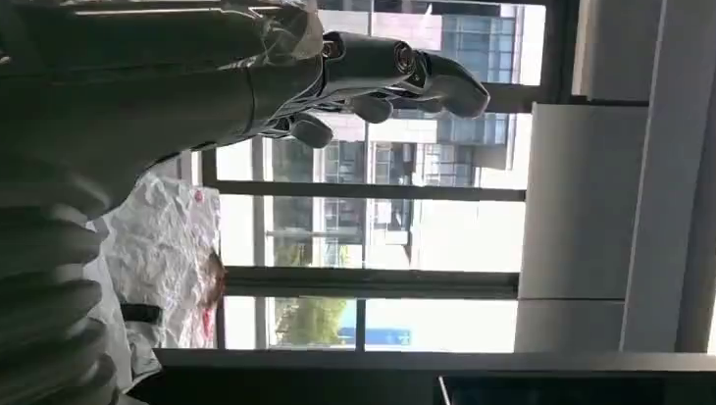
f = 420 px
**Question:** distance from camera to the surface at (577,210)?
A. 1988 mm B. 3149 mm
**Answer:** A

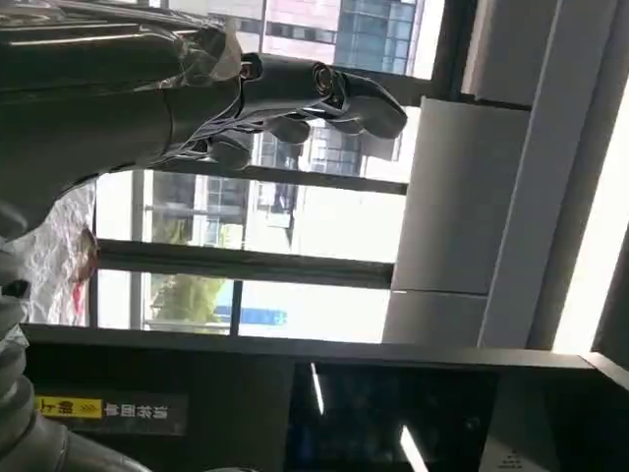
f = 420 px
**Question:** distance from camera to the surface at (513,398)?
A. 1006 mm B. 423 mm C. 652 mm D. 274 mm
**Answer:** B

